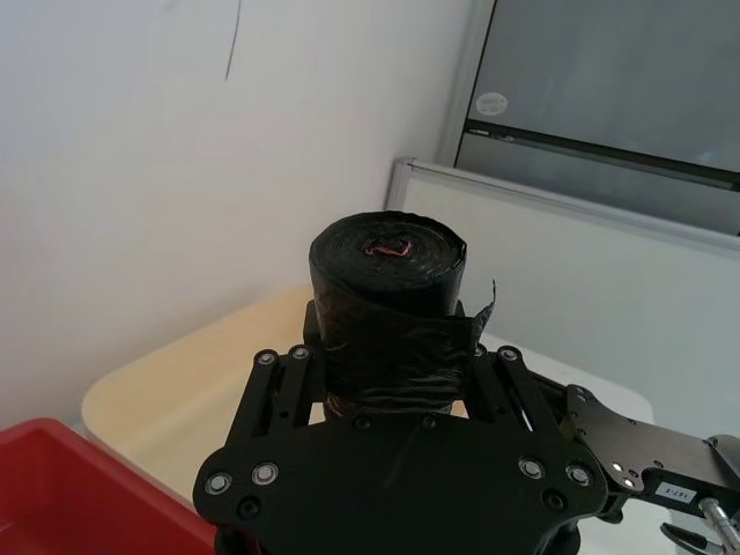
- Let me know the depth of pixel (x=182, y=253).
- 17.8 in
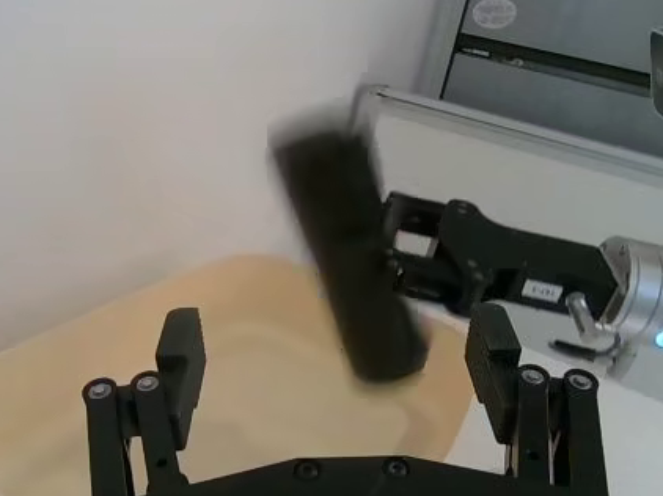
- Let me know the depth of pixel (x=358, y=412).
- 22.1 in
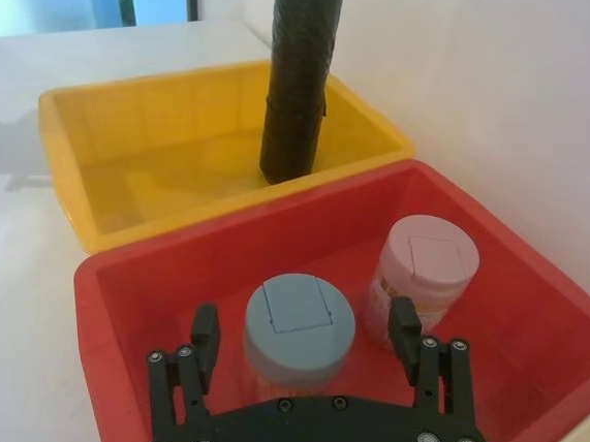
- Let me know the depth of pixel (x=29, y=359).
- 9.3 in
